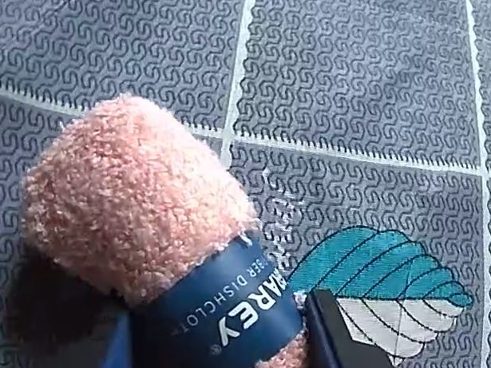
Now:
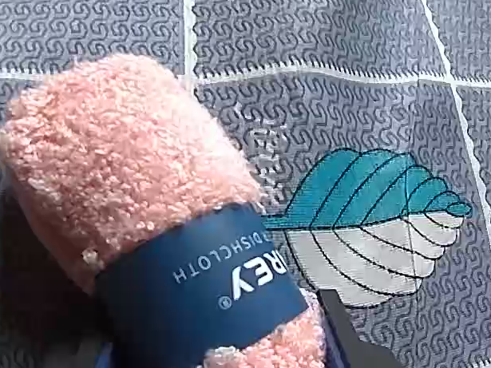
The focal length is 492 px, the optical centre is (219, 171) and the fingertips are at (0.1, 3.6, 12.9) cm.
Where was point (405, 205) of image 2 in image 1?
[404, 290]
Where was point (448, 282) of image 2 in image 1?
[433, 365]
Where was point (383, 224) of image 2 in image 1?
[381, 302]
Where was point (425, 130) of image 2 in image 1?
[442, 222]
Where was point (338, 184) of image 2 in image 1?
[346, 258]
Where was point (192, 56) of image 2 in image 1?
[234, 111]
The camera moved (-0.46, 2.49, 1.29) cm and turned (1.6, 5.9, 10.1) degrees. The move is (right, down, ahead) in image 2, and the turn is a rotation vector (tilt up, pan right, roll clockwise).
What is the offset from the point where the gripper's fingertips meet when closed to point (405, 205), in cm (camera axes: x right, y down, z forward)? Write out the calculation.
Match in image 1: (404, 290)
Lens distortion: too large to triangulate
Estimated depth: about 15.2 cm
Right of the camera: about 6.0 cm
Down from the camera: about 1.1 cm
Offset = (right, down, depth) - fingertips = (6.0, 1.1, 15.2) - (0.1, 3.6, 12.9) = (5.9, -2.5, 2.3) cm
Would the fingertips close on that exact spot? no
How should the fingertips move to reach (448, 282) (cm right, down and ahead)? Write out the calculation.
Match in image 1: (433, 365)
Lens distortion: too large to triangulate
Estimated depth: about 14.3 cm
Right of the camera: about 7.3 cm
Down from the camera: about 3.6 cm
Offset = (right, down, depth) - fingertips = (7.3, 3.6, 14.3) - (0.1, 3.6, 12.9) = (7.2, 0.0, 1.4) cm
Would the fingertips close on that exact spot? no
